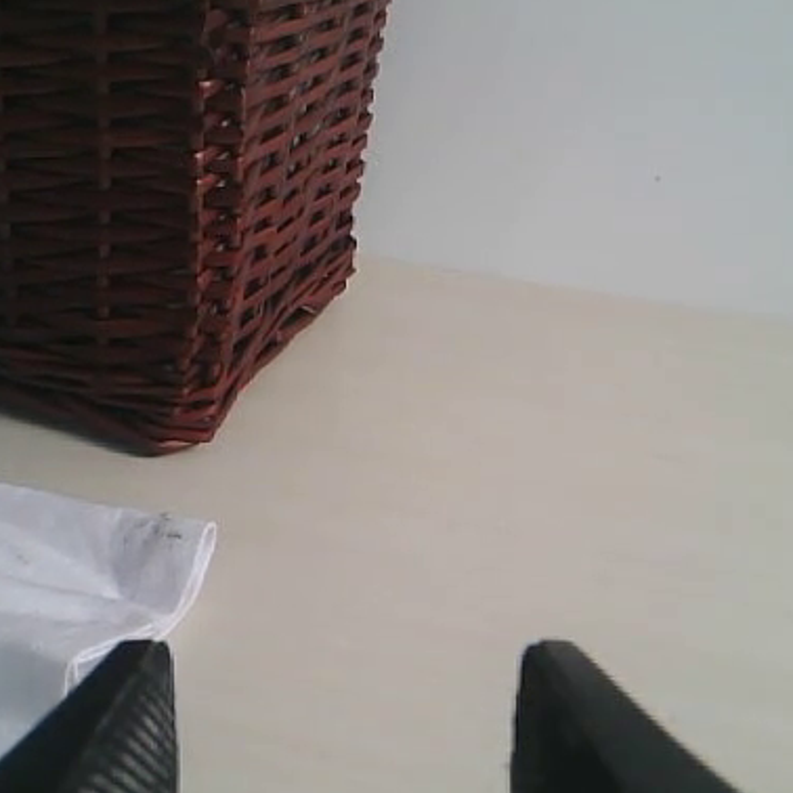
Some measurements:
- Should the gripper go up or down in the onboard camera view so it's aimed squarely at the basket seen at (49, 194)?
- up
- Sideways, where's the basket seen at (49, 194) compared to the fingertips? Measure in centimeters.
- left by 11.2 centimeters
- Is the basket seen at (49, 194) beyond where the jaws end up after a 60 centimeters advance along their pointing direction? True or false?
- false
